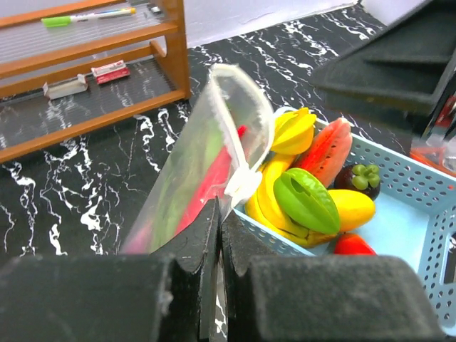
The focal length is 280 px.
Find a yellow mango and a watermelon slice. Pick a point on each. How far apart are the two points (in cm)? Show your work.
Yellow mango: at (353, 206), depth: about 36.5 cm
Watermelon slice: at (328, 149), depth: about 39.3 cm
Difference across the image: about 8.0 cm
Depth difference = 39.3 - 36.5 = 2.8 cm
Total distance = sqrt(difference across the image^2 + depth difference^2) = sqrt(8.0^2 + 2.8^2) = 8.5 cm
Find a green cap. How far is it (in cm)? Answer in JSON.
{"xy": [360, 178], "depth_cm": 40.0}
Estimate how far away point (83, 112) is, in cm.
53.8
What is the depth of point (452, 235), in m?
0.362
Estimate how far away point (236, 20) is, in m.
0.703
